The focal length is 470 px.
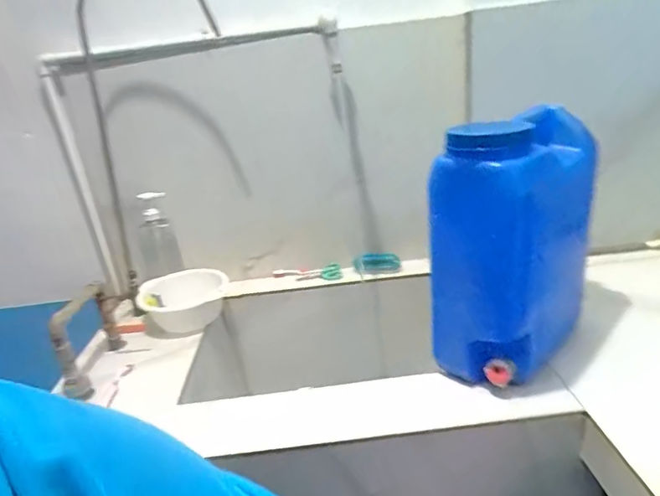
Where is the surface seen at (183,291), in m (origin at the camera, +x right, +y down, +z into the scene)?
(-0.336, 0.098, 1.078)

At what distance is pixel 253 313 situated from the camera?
1181mm

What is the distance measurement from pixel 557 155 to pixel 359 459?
0.547 metres

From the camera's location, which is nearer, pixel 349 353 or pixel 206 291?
pixel 206 291

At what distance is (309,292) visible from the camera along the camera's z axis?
1.212 m

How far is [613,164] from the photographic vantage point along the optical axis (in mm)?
1226

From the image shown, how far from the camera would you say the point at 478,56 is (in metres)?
1.013

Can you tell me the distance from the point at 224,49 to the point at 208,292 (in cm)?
54.3

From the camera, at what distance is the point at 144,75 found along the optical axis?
108.1 cm

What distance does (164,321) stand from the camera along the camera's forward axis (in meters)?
1.049

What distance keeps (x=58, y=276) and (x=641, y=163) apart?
165.7cm

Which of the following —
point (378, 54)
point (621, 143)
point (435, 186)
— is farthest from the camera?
point (621, 143)

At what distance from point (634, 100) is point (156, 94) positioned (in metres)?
1.149

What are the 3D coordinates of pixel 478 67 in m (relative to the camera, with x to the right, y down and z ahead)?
(0.325, -0.395, 1.033)

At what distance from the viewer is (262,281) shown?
1.250 metres

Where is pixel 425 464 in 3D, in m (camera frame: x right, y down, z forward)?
(0.149, 0.336, 0.734)

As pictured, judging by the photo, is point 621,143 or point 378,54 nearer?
point 378,54

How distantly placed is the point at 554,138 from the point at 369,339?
0.699 metres

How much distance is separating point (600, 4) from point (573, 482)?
949 millimetres

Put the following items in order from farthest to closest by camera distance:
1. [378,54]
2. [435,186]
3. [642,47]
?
[642,47], [378,54], [435,186]

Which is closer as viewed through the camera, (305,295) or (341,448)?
(341,448)

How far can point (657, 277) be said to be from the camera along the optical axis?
1.150m

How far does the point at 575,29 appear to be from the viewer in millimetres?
1032
